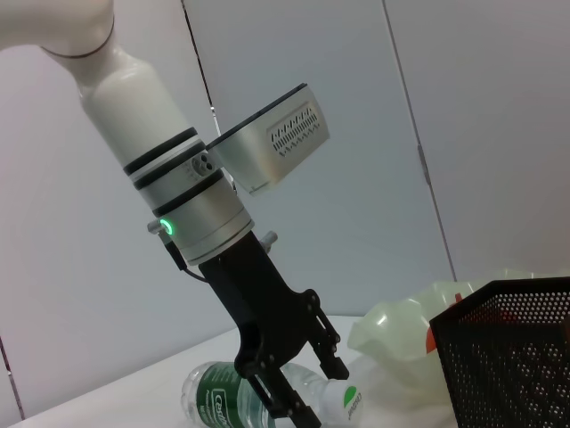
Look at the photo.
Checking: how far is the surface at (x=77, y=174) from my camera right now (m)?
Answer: 0.816
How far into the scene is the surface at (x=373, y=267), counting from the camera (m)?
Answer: 0.737
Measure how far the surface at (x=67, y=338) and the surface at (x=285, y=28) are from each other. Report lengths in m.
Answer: 0.542
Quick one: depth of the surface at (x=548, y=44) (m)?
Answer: 0.496
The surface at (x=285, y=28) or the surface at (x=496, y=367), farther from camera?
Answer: surface at (x=285, y=28)
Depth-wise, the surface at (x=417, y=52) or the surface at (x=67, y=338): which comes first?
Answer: surface at (x=417, y=52)
